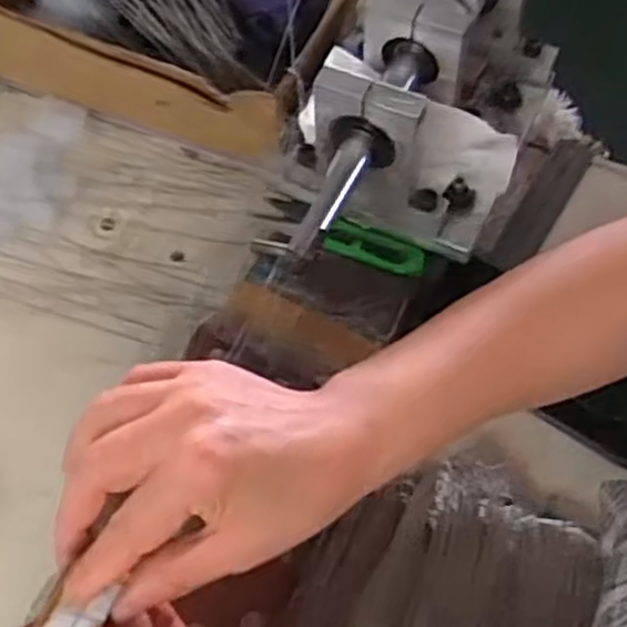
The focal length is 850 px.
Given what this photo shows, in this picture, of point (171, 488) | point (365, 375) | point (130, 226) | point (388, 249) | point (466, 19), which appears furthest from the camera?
point (130, 226)

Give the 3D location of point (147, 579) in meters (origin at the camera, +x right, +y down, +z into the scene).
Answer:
(-0.066, 0.104, 0.344)

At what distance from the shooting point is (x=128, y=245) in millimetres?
619

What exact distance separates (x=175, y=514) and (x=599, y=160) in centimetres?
44.5

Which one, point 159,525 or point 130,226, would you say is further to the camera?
point 130,226

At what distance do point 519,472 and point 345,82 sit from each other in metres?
0.25

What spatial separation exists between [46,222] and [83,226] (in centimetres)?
2.9

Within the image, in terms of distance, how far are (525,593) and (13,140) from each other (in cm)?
47.6

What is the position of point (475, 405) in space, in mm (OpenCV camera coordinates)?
(70, 39, 377)

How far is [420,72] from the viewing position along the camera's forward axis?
0.50 m

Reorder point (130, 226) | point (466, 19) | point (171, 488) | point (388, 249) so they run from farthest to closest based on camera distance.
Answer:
1. point (130, 226)
2. point (388, 249)
3. point (466, 19)
4. point (171, 488)

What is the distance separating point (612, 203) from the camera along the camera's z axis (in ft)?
2.04

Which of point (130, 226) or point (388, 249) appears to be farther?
point (130, 226)

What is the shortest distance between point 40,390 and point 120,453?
9.94 inches

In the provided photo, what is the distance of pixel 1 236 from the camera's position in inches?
24.28

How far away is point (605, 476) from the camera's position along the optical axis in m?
0.52

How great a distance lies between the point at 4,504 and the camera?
0.54 m

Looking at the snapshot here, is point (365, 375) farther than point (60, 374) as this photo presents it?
No

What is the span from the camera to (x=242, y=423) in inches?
13.22

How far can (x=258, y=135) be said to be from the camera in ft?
1.92

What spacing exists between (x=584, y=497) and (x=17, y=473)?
1.140 feet

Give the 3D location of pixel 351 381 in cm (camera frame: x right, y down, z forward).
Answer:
(1.6, 2.9, 37.8)

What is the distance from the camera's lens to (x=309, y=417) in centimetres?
35.2
